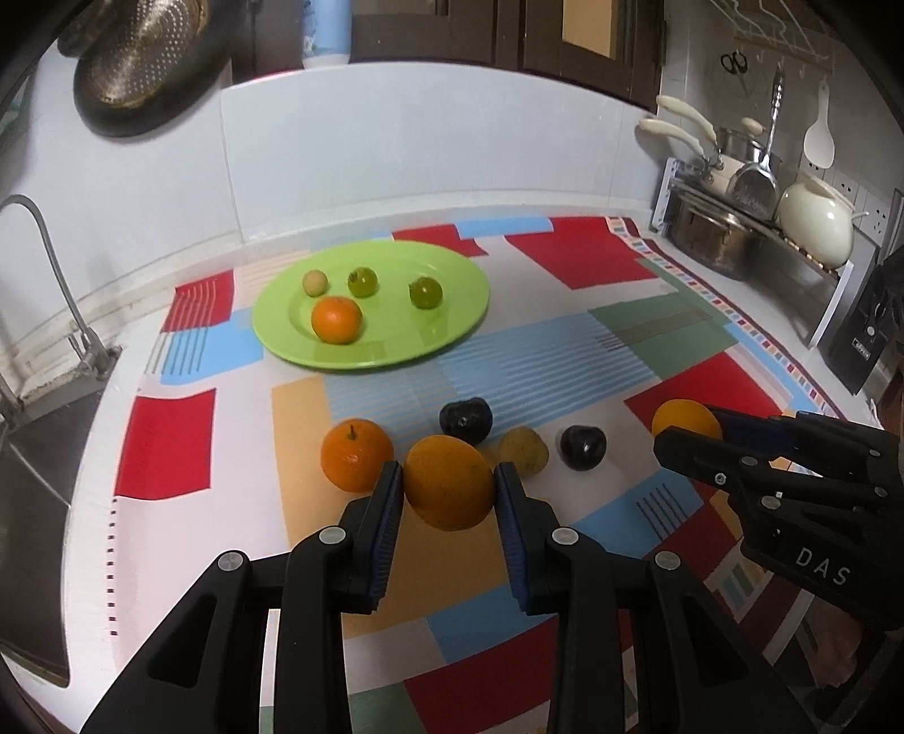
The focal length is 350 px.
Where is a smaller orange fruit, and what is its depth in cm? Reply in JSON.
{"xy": [356, 447], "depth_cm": 16.6}
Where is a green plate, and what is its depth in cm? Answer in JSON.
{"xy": [400, 332], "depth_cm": 27.7}
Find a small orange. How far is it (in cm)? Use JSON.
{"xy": [337, 317], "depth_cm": 24.5}
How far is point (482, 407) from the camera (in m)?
0.199
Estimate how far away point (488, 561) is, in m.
0.156
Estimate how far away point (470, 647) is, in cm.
12.5
